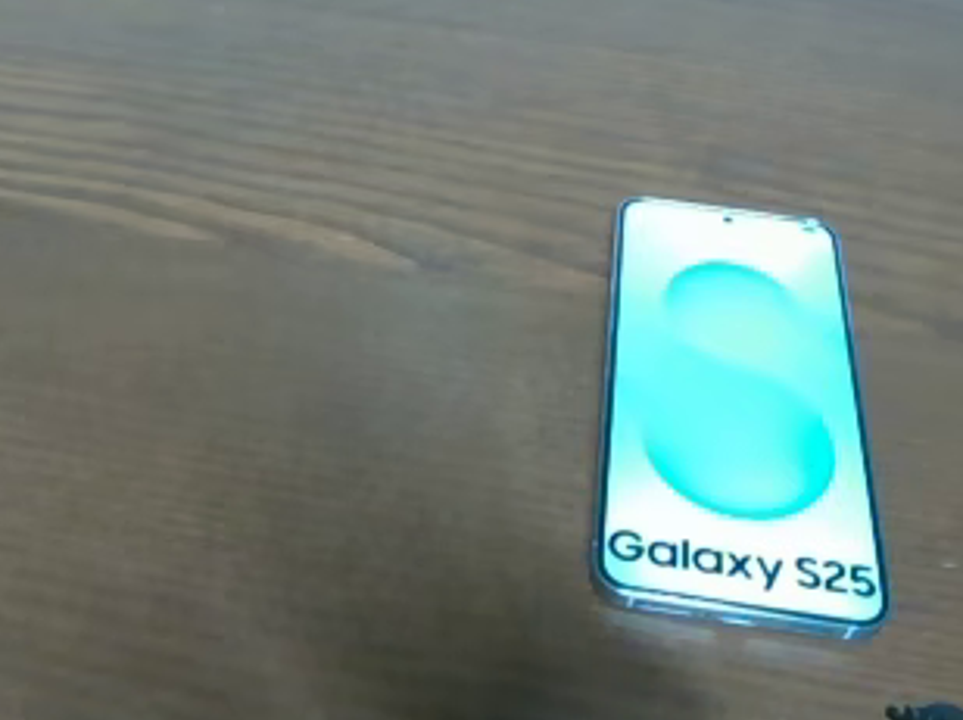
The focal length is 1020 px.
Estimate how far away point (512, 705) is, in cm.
22.3
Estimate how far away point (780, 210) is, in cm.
34.1
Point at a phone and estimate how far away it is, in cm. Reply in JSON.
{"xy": [740, 531], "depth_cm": 24.6}
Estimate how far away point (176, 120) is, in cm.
35.3
